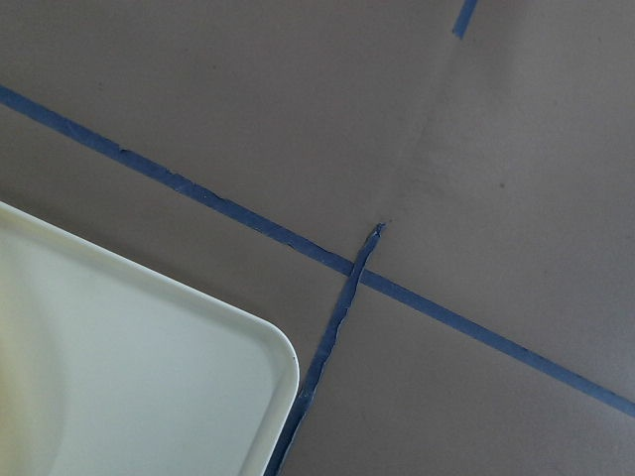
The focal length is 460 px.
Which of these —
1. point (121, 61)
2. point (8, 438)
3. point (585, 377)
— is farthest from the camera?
point (585, 377)

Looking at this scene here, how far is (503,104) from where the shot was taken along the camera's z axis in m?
0.362

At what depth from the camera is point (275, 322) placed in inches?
11.38

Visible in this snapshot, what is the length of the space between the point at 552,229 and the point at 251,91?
0.809 ft

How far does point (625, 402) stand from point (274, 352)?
0.273 m

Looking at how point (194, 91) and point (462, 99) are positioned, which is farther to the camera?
point (462, 99)

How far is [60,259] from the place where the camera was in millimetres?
261

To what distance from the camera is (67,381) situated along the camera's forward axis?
253mm

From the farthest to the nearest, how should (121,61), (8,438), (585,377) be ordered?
(585,377) → (121,61) → (8,438)

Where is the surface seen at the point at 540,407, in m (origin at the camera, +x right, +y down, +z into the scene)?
(0.158, 0.118, 0.328)

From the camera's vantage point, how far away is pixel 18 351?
0.816 ft

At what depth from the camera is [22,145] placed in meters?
0.268

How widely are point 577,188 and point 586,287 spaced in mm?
78

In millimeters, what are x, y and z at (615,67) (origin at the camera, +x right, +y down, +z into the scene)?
(259, -151, 400)

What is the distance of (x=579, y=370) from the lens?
34.1 centimetres

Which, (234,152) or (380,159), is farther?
(380,159)

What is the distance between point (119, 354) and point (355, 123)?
0.698ft

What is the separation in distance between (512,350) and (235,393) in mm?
196

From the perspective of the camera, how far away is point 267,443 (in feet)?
0.886

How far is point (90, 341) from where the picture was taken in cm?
25.9

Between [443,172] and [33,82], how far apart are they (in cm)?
27.3

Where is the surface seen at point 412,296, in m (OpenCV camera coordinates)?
(0.064, 0.038, 0.316)

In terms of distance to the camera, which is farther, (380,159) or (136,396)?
(380,159)
